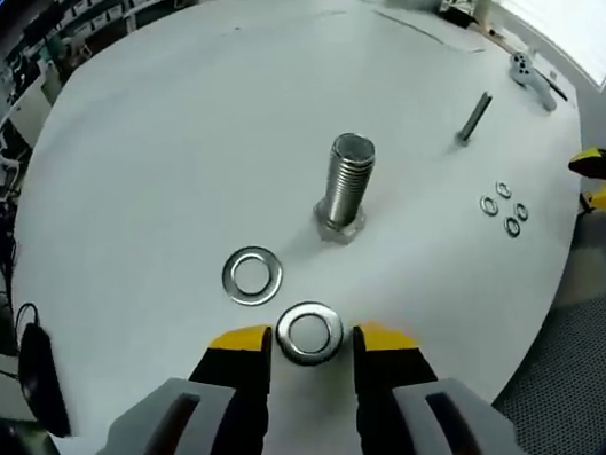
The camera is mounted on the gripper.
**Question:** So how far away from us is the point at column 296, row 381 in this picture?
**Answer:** 11.6 cm.

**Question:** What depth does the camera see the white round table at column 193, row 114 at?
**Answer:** Depth: 21.1 cm.

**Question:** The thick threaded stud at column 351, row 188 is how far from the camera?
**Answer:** That's 10.6 cm.

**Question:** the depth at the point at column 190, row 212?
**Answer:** Somewhere near 16.2 cm.

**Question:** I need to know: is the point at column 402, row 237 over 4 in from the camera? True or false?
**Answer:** true

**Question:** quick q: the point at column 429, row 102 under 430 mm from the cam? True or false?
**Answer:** true

